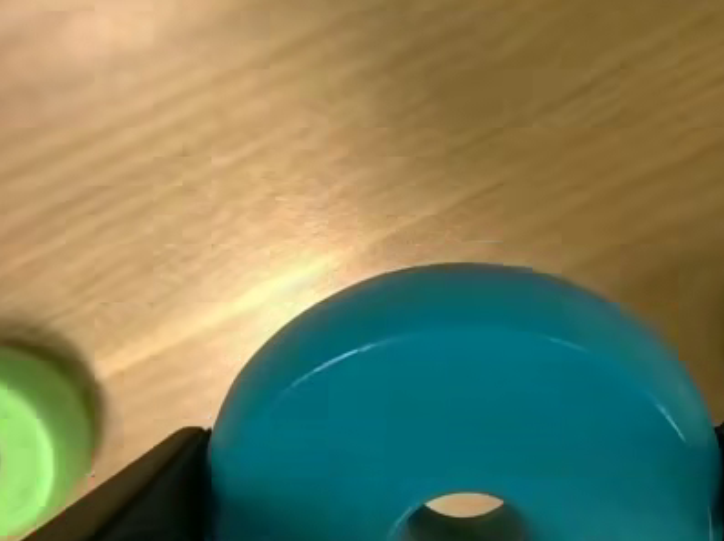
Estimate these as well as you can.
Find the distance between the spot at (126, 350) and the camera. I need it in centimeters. Approximately 21.1 cm.
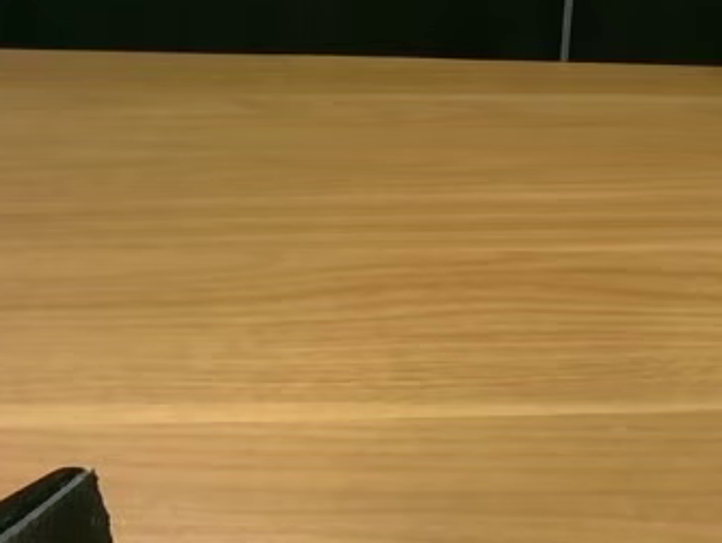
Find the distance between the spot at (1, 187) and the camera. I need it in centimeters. Approximately 45.5 cm.
